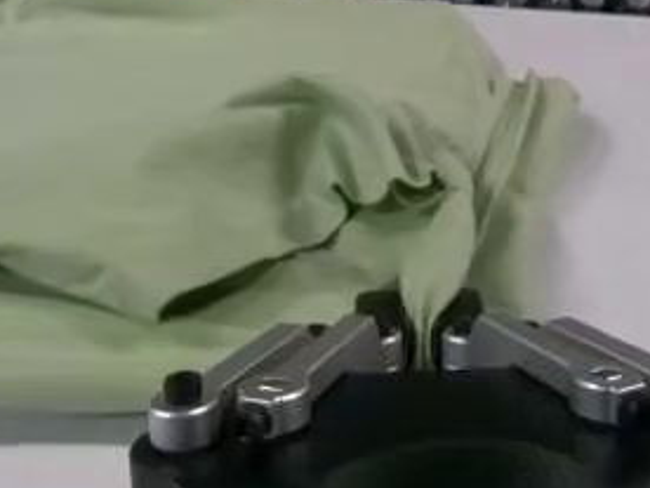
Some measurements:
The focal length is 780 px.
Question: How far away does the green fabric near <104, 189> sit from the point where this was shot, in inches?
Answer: Its depth is about 11.3 in.

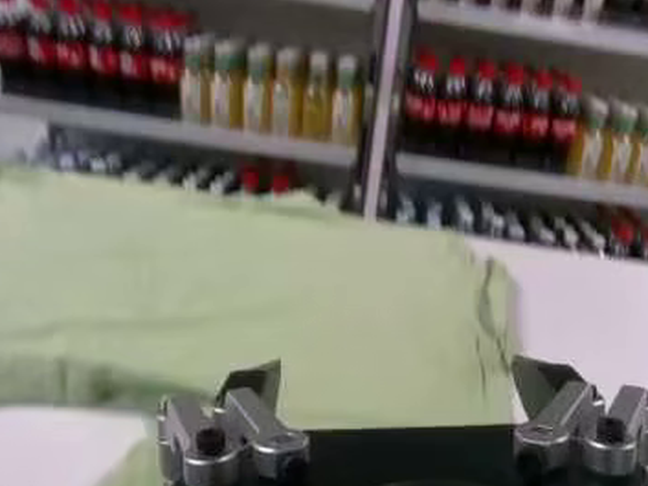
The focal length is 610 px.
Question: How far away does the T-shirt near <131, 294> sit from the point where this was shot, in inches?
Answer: Its depth is about 19.1 in.

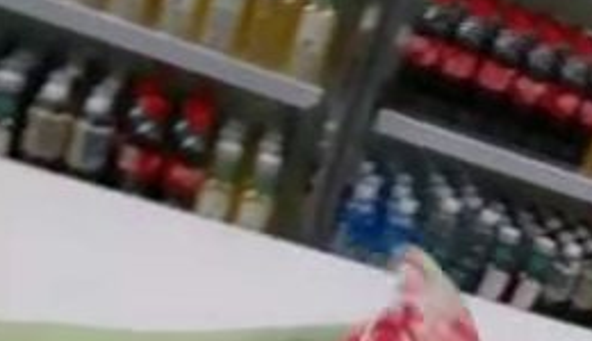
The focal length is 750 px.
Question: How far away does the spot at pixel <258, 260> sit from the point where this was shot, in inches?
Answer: Its depth is about 18.6 in.

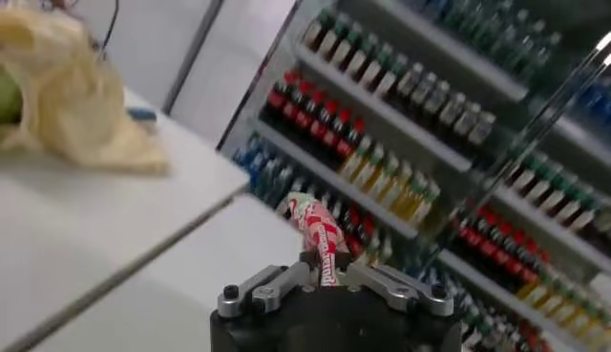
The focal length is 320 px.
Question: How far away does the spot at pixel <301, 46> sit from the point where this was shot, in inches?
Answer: Its depth is about 50.9 in.

